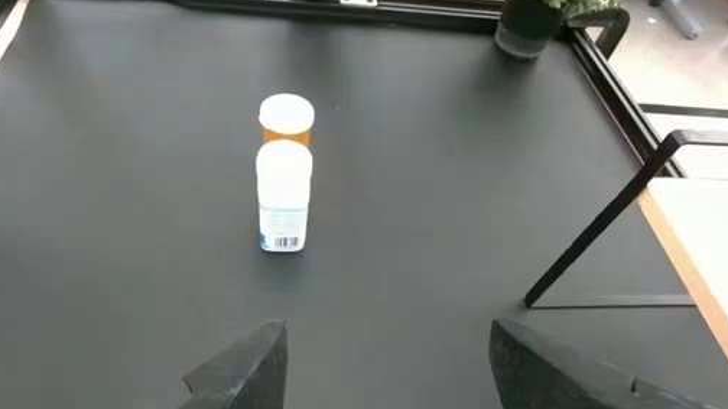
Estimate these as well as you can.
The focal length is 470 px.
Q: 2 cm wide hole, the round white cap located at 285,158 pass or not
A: No.
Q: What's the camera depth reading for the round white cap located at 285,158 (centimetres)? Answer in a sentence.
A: The distance between the camera and the round white cap located at 285,158 comes out to 33.5 cm.
